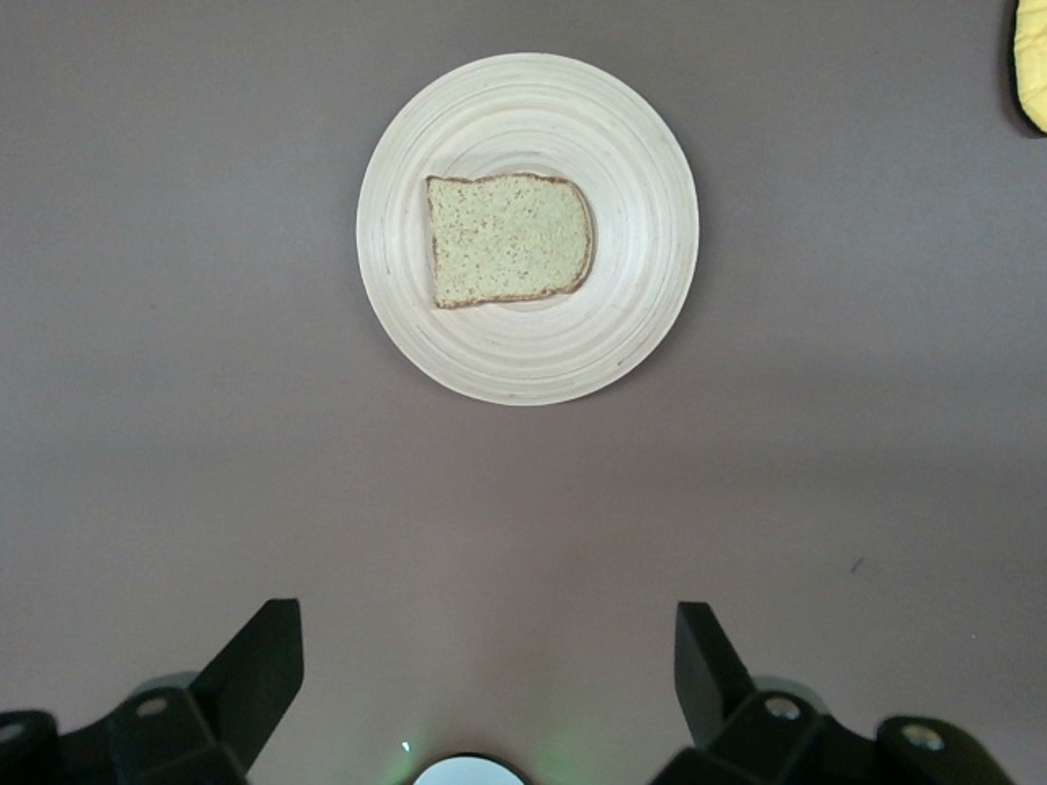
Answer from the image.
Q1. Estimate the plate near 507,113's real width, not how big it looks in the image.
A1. Roughly 30.3 centimeters

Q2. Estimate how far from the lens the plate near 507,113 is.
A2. Roughly 55.5 centimeters

